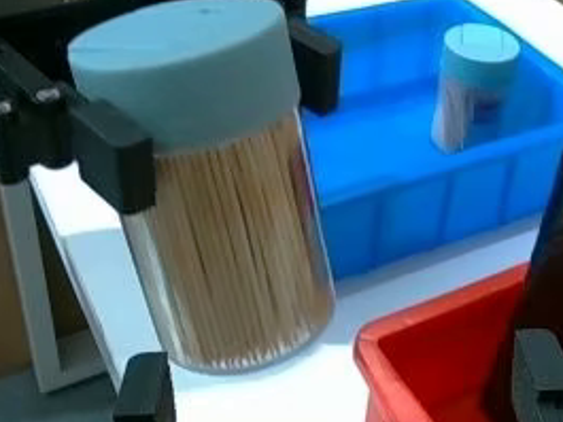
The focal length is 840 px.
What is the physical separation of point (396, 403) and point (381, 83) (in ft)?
1.068

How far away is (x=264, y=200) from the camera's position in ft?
0.609

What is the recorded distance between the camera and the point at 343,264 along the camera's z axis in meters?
0.471

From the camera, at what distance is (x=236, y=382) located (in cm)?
43.1

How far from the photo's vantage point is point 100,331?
0.450 m

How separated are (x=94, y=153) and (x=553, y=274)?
230 mm

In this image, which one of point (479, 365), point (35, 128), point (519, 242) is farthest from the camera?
point (519, 242)

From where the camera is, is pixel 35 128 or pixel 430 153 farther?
pixel 430 153

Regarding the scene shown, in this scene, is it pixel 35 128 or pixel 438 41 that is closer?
pixel 35 128

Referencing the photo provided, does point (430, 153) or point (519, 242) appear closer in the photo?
point (519, 242)

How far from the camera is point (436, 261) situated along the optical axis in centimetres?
49.8

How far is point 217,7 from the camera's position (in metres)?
0.189

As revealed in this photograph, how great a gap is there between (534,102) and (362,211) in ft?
0.571

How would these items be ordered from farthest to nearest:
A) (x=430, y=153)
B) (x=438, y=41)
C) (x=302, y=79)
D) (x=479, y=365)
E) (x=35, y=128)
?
(x=438, y=41) → (x=430, y=153) → (x=479, y=365) → (x=302, y=79) → (x=35, y=128)

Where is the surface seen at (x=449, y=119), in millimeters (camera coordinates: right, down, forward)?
(111, -61, 547)

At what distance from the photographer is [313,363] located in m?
0.440

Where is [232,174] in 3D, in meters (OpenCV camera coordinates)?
(-0.010, -0.008, 0.179)

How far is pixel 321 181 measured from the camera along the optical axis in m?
0.548

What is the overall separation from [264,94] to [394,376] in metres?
0.200

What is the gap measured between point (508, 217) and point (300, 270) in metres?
0.349

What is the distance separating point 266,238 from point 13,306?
0.967 metres

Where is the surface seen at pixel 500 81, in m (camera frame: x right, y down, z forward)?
(0.139, -0.082, 0.519)

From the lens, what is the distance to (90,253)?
48.5 cm
